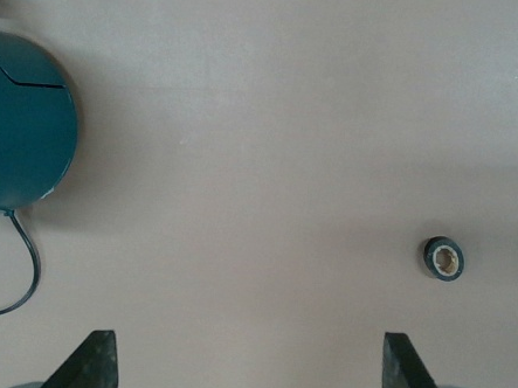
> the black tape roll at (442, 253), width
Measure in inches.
Roughly 2.3 in
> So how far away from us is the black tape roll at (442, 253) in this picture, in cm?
Roughly 59.4 cm
